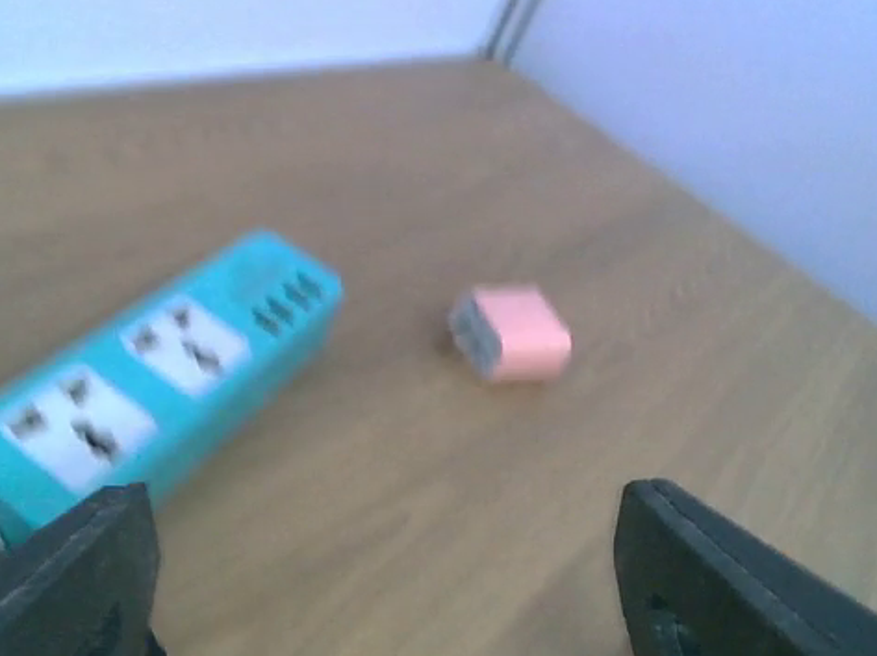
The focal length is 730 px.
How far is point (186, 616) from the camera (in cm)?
21.8
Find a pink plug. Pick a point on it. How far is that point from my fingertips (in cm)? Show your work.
Where the fingertips would meet: at (385, 529), depth ≈ 9.5 cm
Pink plug: at (507, 327), depth ≈ 33.7 cm
Ahead = object depth − fingertip depth = 33.7 − 9.5 = 24.2 cm
Right of the fingertips ≈ 5.8 cm
Down from the fingertips ≈ -0.7 cm
Total distance = √(ahead² + right² + down²) = √(24.2² + 5.8² + (-0.7)²) = 24.9 cm
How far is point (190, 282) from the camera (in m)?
0.282
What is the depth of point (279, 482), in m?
0.264
